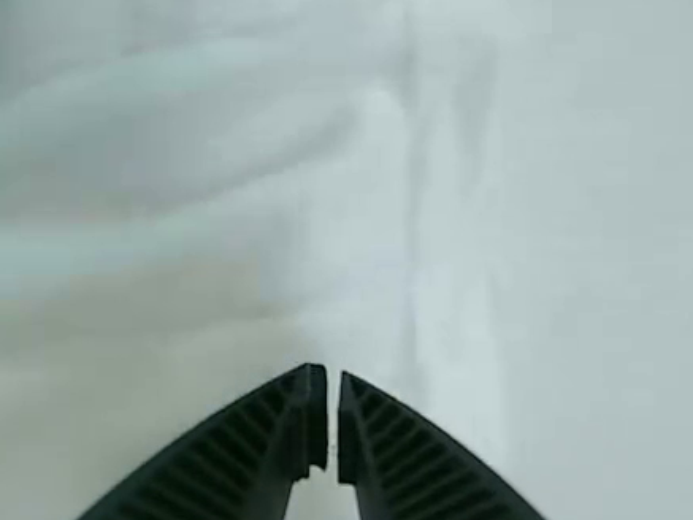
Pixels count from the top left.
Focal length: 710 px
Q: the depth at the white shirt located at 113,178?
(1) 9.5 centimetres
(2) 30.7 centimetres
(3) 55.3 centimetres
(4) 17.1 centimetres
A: (4) 17.1 centimetres
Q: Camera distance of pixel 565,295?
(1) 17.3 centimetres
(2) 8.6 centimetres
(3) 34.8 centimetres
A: (1) 17.3 centimetres
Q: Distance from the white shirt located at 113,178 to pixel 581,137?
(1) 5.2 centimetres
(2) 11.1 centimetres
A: (2) 11.1 centimetres
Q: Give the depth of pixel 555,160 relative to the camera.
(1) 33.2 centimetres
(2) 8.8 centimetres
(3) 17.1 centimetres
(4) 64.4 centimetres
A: (3) 17.1 centimetres
